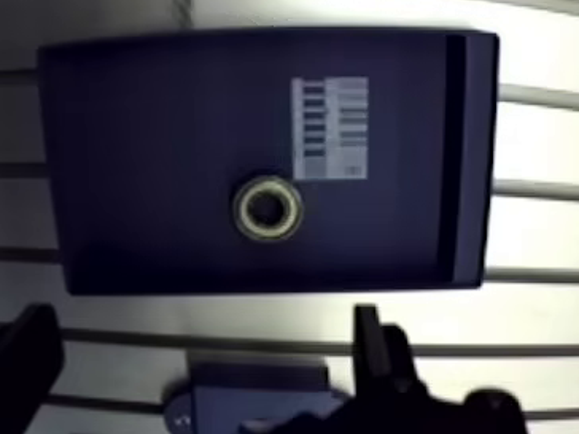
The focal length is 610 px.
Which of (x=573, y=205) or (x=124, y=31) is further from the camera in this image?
(x=573, y=205)

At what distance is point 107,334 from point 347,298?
0.142 meters

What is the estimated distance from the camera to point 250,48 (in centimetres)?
27.9

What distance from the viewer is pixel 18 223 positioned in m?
0.315

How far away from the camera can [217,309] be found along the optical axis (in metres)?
0.330

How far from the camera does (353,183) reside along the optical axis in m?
0.299

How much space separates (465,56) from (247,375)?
7.99 inches

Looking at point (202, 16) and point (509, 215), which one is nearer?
point (202, 16)

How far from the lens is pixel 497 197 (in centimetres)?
30.7

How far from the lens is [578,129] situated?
29.3 cm

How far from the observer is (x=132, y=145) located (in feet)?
0.968

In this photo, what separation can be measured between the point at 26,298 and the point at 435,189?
23.7 cm

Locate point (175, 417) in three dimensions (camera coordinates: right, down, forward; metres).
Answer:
(-0.068, 0.118, 0.345)

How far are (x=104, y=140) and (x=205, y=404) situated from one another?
152mm

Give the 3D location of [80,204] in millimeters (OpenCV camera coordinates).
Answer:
(-107, -7, 301)

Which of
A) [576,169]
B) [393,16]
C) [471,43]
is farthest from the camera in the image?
[576,169]

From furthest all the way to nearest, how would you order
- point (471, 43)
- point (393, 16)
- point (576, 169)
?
point (576, 169) → point (393, 16) → point (471, 43)

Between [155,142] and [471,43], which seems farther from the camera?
[155,142]

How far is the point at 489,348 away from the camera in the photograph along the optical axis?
0.343 meters

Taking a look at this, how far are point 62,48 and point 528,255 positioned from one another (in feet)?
0.855

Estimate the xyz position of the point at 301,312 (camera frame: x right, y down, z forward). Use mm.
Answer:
(6, 52, 330)

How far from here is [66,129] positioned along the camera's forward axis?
28.8 cm

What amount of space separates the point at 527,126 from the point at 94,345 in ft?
0.884
